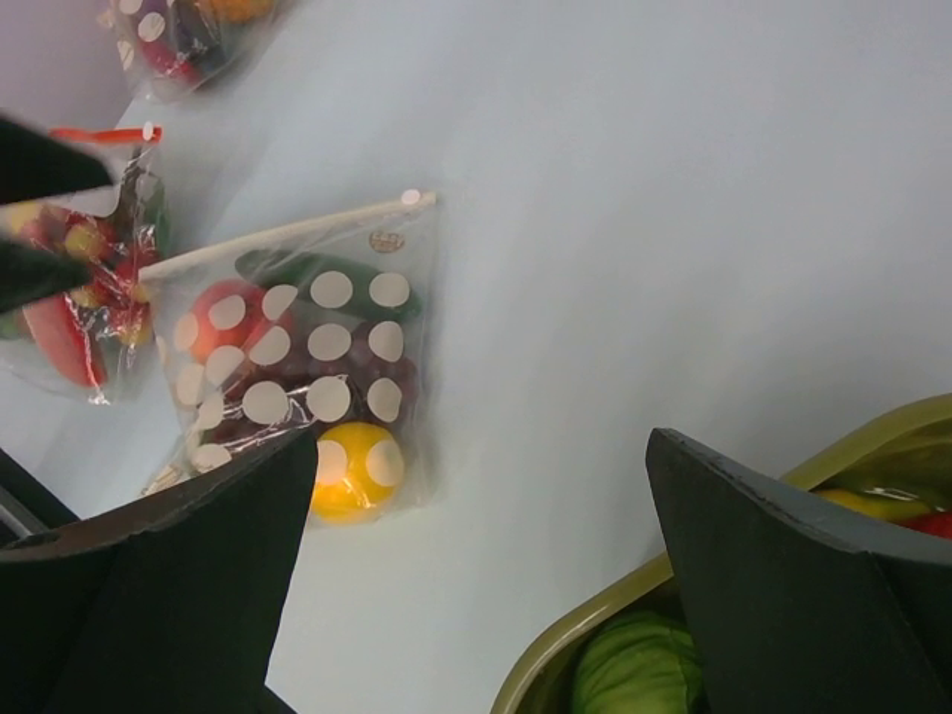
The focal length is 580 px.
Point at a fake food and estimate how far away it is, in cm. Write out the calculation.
Pixel: (351, 473)
Edges: (353, 521), (365, 423)
Size in pixels = sqrt((365 - 353)^2 + (521 - 423)^2) = 99 px
Actual size: about 6.8 cm
Distance from the camera = focal length * actual size / size in pixels = 580 * 6.8 / 99 = 39.8 cm
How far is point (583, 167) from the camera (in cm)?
47.7
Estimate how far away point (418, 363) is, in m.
0.46
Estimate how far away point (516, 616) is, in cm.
40.6
